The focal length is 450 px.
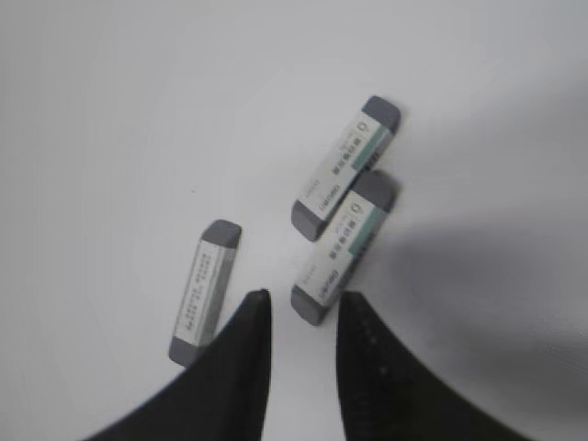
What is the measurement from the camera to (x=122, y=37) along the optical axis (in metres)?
0.258

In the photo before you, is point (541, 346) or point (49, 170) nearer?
point (541, 346)

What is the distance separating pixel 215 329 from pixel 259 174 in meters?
0.074

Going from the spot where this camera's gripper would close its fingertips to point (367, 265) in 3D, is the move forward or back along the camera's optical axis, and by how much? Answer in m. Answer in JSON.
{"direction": "forward", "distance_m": 0.059}

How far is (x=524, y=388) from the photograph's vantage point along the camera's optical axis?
151 millimetres

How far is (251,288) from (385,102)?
0.319ft

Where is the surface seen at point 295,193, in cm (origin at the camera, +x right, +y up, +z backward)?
(0.0, 0.5, -19.8)

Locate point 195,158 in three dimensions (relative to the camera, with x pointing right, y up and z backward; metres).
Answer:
(-0.049, 0.023, -0.224)

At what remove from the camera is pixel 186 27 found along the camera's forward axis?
9.39 inches

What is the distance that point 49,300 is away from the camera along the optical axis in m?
0.254

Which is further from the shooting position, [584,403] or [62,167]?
[62,167]

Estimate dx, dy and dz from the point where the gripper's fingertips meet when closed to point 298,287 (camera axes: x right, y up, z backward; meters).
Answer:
(-0.001, -0.001, -0.061)

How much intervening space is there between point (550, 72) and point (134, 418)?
0.168 meters

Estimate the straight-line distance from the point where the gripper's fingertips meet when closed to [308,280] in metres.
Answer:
0.059

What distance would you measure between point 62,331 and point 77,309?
1.6 centimetres

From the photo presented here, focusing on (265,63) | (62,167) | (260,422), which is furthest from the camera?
(62,167)

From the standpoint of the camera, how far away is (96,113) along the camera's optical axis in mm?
259

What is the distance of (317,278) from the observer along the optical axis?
0.178 meters

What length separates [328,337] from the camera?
0.182m

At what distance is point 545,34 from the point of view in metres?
0.164

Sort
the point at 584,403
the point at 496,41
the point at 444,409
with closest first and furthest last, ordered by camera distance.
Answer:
the point at 444,409 < the point at 584,403 < the point at 496,41

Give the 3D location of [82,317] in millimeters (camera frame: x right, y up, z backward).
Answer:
(-112, -60, -241)

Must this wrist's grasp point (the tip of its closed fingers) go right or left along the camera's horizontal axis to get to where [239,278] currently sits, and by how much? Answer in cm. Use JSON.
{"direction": "left", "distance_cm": 2.7}

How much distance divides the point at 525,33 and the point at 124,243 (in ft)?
0.669

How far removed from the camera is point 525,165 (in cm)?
16.1

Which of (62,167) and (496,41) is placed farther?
(62,167)

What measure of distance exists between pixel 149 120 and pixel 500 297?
187 mm
